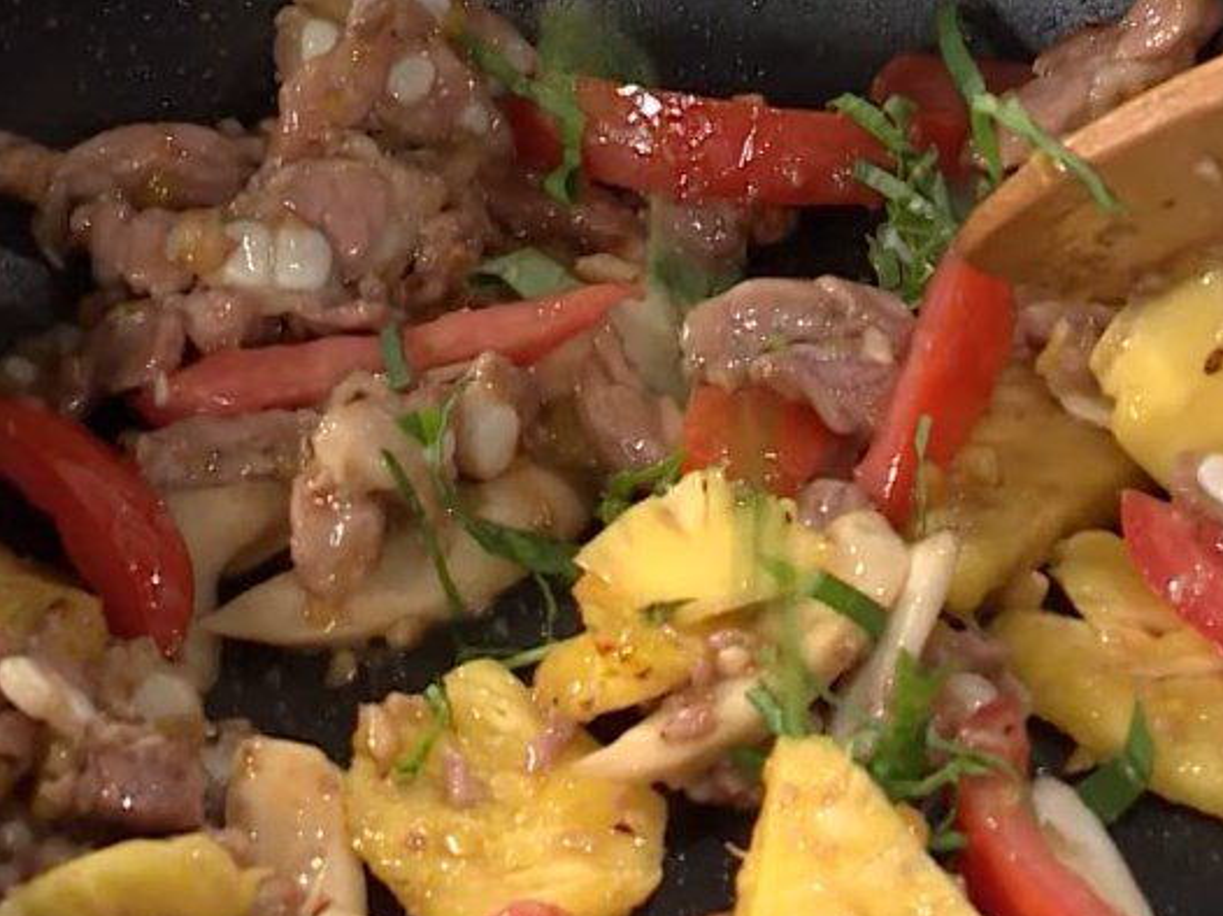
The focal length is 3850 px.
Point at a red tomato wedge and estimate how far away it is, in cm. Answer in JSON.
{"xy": [366, 354], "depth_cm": 51.8}
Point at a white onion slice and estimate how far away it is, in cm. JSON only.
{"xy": [1100, 863], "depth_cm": 47.3}
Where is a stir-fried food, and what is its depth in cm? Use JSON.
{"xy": [673, 554], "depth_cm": 48.7}
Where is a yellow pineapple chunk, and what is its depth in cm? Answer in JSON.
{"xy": [1179, 700], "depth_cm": 48.9}
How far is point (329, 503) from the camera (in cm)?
49.6
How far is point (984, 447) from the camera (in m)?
0.513
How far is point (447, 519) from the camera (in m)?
0.507
